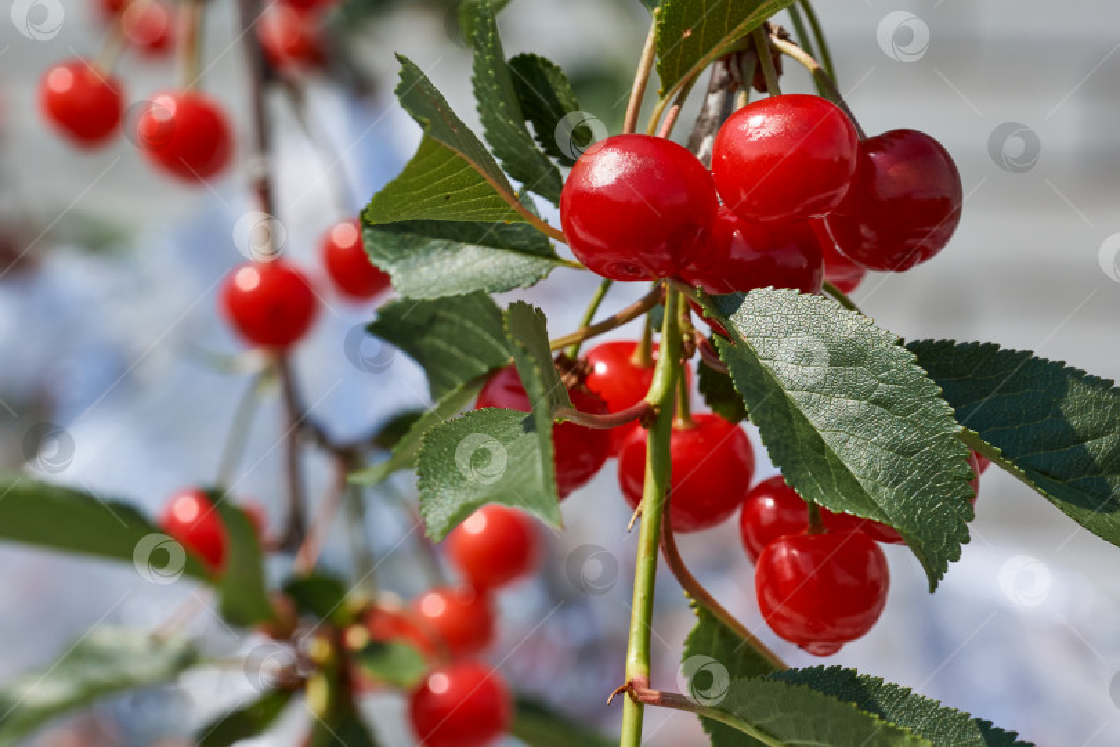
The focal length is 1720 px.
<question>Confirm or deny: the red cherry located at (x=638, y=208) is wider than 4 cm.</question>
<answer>no</answer>
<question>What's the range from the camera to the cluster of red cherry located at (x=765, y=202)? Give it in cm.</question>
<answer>That's 21.8 cm.</answer>
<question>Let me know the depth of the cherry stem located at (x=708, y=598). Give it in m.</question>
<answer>Around 0.248 m.</answer>
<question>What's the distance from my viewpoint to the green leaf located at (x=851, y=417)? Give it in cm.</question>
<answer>I'd say 20.7 cm.</answer>
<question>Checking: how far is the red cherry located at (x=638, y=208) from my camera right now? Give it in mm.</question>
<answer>Maybe 212 mm.</answer>
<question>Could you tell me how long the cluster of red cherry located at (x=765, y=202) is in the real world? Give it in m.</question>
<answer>My estimate is 0.051 m.</answer>
